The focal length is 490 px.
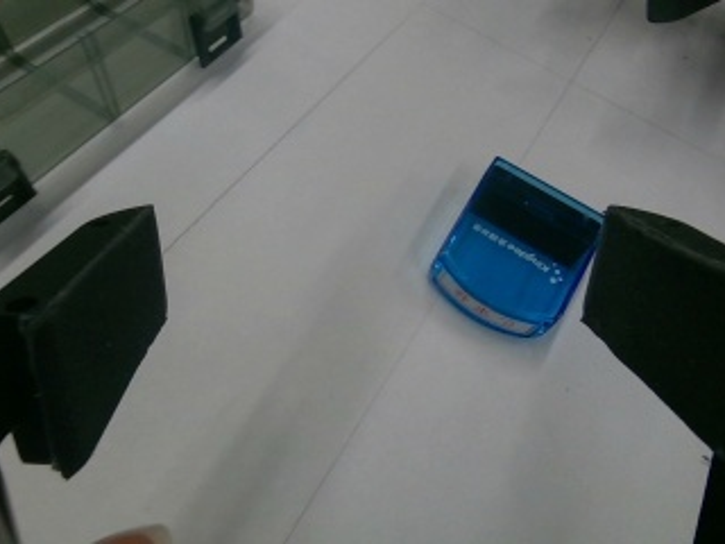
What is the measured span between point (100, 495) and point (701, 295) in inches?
6.03

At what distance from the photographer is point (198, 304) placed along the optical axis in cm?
17.1

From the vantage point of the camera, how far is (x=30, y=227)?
0.174 metres

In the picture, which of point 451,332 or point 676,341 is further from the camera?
point 451,332

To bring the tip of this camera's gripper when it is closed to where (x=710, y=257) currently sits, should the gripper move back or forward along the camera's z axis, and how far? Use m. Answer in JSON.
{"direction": "back", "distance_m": 0.035}

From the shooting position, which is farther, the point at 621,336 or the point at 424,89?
the point at 424,89

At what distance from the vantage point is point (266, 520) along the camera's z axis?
14.2cm

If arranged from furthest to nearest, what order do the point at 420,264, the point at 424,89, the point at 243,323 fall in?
the point at 424,89, the point at 420,264, the point at 243,323

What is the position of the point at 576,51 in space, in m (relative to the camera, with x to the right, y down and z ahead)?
(0.120, -0.124, 0.279)

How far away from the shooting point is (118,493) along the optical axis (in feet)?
0.456

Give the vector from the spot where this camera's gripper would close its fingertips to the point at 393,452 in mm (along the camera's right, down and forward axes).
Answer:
(9, 62, 50)

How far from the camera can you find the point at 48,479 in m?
0.138

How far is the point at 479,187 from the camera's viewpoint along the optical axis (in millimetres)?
191

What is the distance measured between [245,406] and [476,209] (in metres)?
0.108

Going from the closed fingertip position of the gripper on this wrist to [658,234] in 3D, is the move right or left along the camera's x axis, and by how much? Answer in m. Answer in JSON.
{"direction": "right", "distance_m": 0.048}

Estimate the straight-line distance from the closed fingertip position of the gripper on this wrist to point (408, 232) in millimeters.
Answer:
95

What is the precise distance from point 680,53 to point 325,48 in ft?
0.691

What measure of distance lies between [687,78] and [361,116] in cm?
19.5

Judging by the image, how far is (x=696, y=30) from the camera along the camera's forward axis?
12.02 inches

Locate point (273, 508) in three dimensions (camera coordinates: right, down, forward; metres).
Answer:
(-0.027, 0.070, 0.144)

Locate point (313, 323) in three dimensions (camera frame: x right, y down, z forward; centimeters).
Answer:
(-1.7, 1.8, 17.5)

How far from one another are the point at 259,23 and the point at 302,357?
0.579ft

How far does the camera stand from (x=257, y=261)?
7.20 inches

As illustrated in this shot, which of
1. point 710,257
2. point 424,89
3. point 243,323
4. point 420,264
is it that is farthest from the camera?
point 424,89

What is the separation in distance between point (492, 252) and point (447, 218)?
0.116 feet

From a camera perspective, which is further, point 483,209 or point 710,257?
point 483,209

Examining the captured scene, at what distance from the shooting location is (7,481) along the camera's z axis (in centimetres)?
13.6
